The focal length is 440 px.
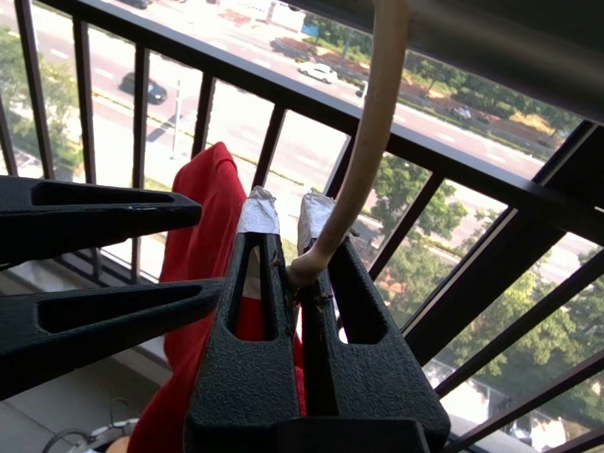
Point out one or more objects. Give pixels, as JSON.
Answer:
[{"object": "grey overhead rail", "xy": [493, 37]}, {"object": "cream wire hanger", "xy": [368, 139]}]

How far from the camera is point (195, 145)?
0.954 metres

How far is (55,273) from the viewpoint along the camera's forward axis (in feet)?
4.297

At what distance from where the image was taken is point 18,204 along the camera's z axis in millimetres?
132

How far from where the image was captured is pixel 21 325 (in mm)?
107

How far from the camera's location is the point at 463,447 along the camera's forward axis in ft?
4.151
